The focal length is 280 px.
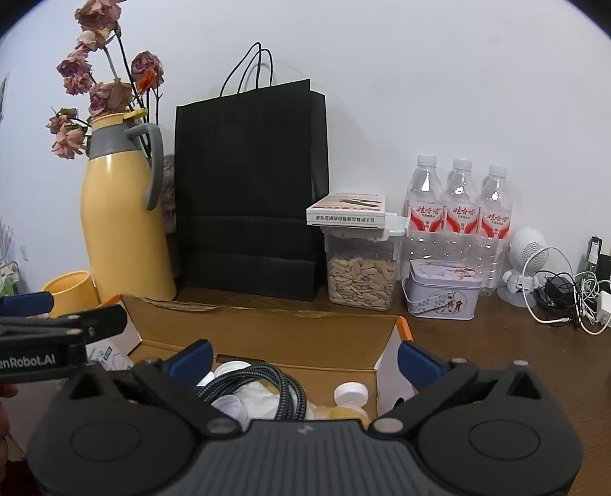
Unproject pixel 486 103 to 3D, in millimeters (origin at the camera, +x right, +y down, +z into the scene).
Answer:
(312, -297, 350)

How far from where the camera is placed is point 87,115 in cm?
53.5

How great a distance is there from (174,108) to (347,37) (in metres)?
0.388

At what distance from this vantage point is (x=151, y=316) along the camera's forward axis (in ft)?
0.995

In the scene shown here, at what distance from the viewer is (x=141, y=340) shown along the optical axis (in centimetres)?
31.9

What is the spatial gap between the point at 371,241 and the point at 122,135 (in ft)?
1.290

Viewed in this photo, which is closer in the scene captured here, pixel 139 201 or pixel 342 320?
pixel 342 320

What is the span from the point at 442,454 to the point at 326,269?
416 mm

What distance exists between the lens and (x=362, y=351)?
0.276 m

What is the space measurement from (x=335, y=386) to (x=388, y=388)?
0.201ft

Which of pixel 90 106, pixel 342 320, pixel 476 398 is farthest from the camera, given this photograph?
pixel 90 106

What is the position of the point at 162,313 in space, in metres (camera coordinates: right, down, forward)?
(-0.166, 0.044, 0.298)

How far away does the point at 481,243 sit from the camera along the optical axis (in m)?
0.403

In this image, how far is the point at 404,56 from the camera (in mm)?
358

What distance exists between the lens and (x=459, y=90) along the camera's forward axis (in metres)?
0.357

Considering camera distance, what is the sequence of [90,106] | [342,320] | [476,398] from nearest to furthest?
[476,398], [342,320], [90,106]

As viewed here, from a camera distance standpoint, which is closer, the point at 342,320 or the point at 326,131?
the point at 342,320

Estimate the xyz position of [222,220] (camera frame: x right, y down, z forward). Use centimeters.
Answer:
(-13.7, -8.9, 44.1)

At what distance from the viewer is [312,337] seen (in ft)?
0.908

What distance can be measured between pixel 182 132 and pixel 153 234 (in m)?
0.188

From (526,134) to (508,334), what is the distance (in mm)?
353

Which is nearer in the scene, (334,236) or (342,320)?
(342,320)

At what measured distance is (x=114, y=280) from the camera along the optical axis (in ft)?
1.160
